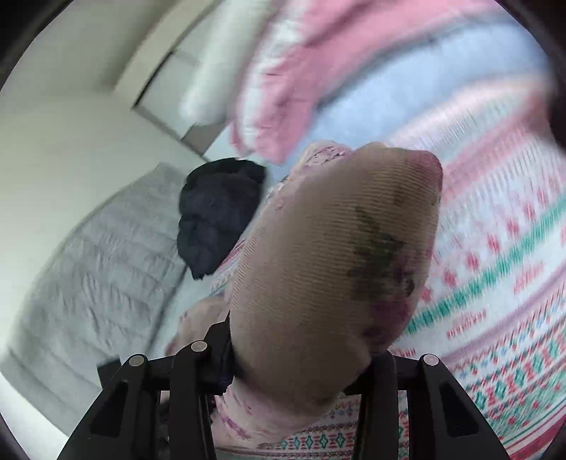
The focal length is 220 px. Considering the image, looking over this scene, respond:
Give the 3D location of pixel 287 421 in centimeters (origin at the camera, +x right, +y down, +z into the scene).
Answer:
(0.2, 8.2, 7.8)

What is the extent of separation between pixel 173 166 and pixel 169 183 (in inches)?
9.19

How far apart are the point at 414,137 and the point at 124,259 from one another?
3.729 feet

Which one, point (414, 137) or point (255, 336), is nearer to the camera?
point (255, 336)

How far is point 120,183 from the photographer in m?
1.052

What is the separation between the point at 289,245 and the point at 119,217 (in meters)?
1.240

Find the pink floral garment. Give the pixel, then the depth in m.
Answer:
(329, 265), 0.060 m

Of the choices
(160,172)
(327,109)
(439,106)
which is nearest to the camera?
(439,106)

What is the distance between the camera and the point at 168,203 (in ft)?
4.013

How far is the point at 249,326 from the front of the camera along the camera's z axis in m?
0.074

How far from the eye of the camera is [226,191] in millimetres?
727

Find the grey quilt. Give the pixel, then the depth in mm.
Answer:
[99,269], 710 mm

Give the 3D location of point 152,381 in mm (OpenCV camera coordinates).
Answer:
(-51, 52, 60)

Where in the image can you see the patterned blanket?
[495, 283]

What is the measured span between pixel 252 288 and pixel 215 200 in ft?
2.261

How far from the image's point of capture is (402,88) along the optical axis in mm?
237

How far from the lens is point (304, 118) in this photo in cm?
33.9

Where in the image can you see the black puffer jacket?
[216, 212]

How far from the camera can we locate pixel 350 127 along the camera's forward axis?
0.320 meters

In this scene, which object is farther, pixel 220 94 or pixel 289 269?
pixel 220 94

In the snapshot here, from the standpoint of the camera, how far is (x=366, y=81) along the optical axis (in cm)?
26.5
